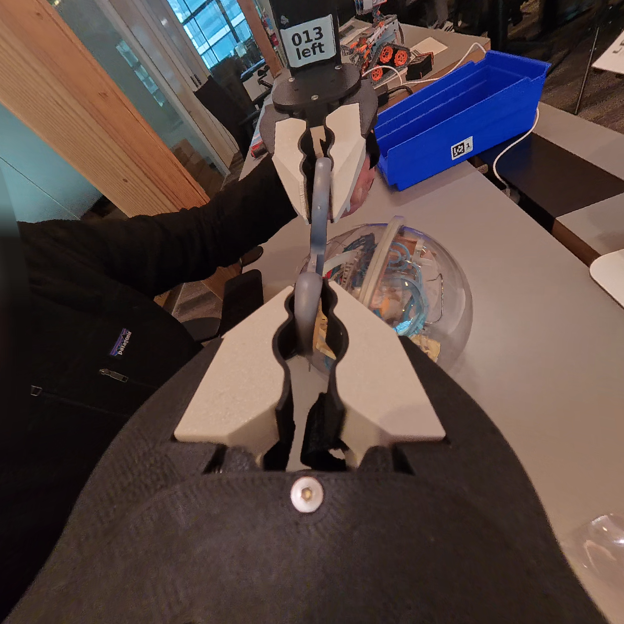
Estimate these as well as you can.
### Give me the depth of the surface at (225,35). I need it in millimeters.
The depth is 4346 mm.

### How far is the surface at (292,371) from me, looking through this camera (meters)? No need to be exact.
Around 0.45 m.

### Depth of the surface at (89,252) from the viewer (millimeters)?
387 mm.

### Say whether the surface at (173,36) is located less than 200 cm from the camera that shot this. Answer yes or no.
No

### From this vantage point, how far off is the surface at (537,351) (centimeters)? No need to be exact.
About 31 cm.

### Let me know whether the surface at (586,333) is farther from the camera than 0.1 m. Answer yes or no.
Yes

